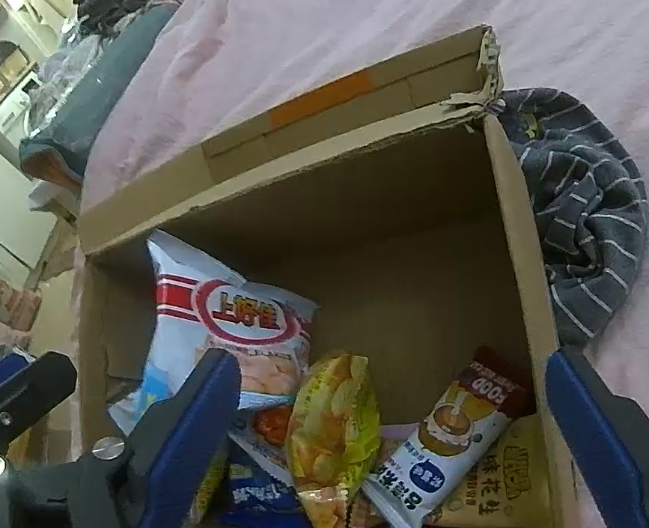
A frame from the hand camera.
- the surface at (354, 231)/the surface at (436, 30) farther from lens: surface at (436, 30)
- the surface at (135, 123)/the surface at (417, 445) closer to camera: surface at (417, 445)
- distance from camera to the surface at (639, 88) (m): 0.273
